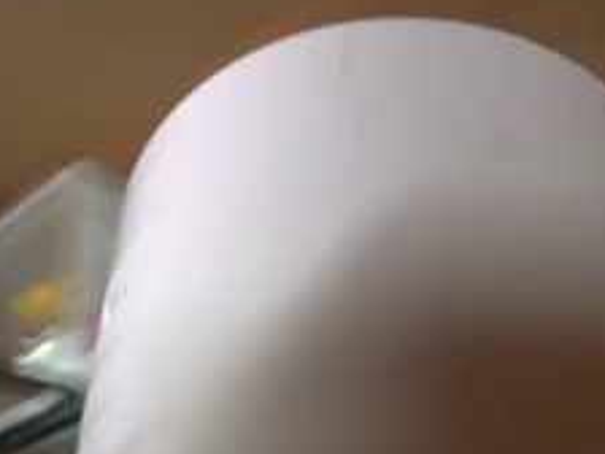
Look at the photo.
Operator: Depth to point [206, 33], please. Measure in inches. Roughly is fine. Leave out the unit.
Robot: 31
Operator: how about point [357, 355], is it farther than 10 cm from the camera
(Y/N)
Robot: N
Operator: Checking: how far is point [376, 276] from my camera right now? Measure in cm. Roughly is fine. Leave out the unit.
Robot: 7
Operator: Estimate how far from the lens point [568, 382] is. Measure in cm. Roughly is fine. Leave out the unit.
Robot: 7
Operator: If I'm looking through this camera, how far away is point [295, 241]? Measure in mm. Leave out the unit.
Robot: 74
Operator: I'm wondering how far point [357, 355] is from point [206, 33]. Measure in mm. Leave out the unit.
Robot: 736
